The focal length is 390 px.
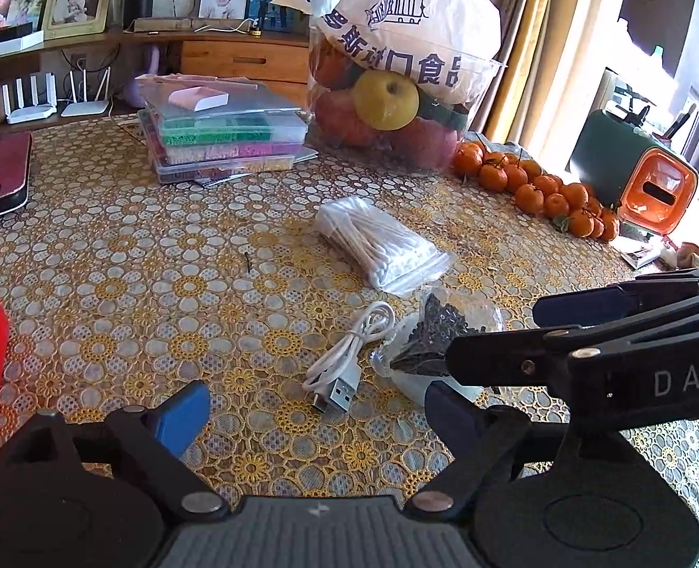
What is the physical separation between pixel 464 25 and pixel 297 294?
29.2cm

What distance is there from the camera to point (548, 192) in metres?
0.44

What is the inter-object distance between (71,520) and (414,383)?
0.534 feet

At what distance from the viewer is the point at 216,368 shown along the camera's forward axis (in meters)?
0.18

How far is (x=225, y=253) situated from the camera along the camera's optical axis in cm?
25.0

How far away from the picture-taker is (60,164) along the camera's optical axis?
11.81 inches

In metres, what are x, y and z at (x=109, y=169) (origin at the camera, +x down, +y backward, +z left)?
(-0.108, -0.306, 0.220)

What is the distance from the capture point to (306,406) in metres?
0.18

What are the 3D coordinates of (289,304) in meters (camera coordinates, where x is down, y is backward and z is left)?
(0.012, -0.227, 0.035)

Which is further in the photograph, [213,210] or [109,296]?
[213,210]

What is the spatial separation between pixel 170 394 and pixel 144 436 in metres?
0.10

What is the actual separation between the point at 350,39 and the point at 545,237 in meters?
0.28

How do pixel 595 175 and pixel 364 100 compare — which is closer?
pixel 364 100

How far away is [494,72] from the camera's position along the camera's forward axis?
368mm

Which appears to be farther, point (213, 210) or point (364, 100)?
point (364, 100)

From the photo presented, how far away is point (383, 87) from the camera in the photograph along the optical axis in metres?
0.35

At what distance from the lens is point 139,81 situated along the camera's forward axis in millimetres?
353

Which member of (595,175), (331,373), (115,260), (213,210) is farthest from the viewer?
(595,175)

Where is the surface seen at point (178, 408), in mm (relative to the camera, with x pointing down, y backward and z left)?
(36, -103, 49)

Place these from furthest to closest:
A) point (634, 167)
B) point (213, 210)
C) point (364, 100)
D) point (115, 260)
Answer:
1. point (634, 167)
2. point (364, 100)
3. point (213, 210)
4. point (115, 260)

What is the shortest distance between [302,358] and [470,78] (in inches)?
12.74

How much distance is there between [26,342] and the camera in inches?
6.20

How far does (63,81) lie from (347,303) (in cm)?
180.3
